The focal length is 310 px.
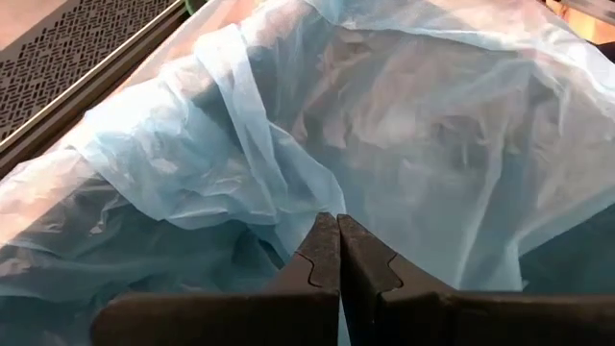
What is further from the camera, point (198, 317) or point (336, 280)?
point (336, 280)

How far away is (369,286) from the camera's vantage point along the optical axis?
0.214 feet

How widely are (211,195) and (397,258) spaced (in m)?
0.058

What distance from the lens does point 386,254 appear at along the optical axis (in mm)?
74

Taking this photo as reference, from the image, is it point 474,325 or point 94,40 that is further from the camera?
point 94,40

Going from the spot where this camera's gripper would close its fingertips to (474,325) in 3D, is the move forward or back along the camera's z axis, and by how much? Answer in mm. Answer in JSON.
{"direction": "back", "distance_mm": 73}

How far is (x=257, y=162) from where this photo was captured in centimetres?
10.0

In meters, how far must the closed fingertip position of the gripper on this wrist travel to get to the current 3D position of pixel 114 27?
0.773

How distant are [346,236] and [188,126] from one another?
2.29 inches

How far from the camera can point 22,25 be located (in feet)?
2.138

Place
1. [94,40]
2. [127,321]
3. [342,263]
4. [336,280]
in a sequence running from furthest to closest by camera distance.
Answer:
[94,40] > [342,263] > [336,280] > [127,321]

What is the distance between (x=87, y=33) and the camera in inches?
25.34

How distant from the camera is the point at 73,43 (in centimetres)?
62.5

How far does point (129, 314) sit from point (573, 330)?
0.052m

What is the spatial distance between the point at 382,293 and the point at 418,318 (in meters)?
0.014

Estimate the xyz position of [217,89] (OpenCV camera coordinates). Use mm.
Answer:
(-30, -28, 100)

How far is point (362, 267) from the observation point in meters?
0.070

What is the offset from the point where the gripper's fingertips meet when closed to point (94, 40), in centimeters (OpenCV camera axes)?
(-45.5, -29.8, 52.6)

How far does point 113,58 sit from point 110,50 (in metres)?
0.333

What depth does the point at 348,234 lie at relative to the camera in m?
0.088

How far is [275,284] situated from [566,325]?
0.147ft

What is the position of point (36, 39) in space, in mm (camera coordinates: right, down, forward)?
(-550, -273, 618)

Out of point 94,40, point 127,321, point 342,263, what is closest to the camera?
point 127,321

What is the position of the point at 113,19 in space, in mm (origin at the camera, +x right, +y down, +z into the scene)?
(-426, -339, 669)

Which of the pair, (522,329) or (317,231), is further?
(317,231)

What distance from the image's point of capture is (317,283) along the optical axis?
61 mm
